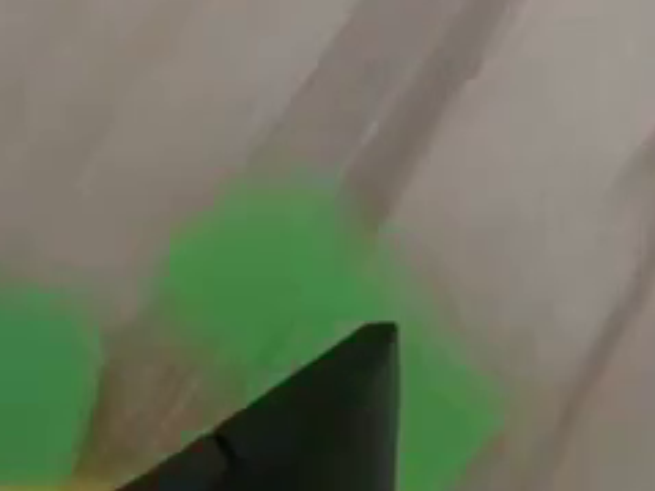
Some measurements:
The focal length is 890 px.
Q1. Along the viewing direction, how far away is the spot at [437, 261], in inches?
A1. 6.0 in

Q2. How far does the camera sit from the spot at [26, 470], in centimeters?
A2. 14.2 cm

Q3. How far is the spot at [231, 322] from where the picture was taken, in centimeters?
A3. 15.1 cm

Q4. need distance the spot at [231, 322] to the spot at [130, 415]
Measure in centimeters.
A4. 2.1 cm

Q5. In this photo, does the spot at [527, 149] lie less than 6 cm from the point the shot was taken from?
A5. no

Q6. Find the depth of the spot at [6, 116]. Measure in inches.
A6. 6.0 in

